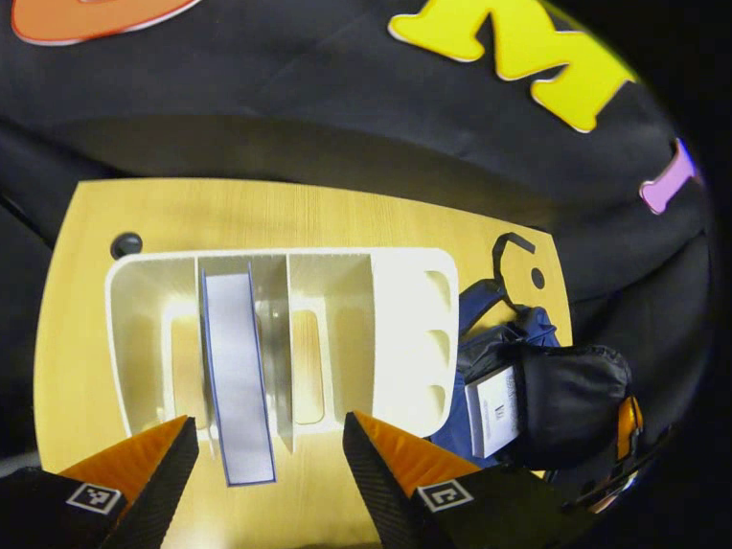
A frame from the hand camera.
Question: distance from camera to the white bookshelf near (403, 329)?
A. 53.9 inches
B. 11.1 inches
C. 5.1 inches
D. 24.5 inches
Answer: B. 11.1 inches

Question: How much distance separates the camera from the wooden table near (136, 214)?
A. 13.9 inches
B. 25.1 inches
Answer: A. 13.9 inches

Question: How far apart are the white bookshelf near (403, 329) and the white book near (490, 412) in real space, point to point?
A. 5.3 inches
B. 11.4 inches
Answer: B. 11.4 inches

Question: what is distance of the white book near (490, 412) to the camera
A. 7.3 inches
B. 16.4 inches
C. 24.7 inches
D. 10.9 inches
Answer: B. 16.4 inches

Question: Estimate how far from the lens pixel (208, 495) is.
A. 10.4 inches
B. 35.4 inches
C. 5.6 inches
D. 19.2 inches
Answer: A. 10.4 inches

Question: From where the camera sits, does pixel (291, 468) lie nearer than pixel (157, 494)?
A. No
B. Yes
Answer: A. No

Question: Is pixel (242, 466) at less than 3.9 inches from the camera?
A. Yes
B. No
Answer: B. No

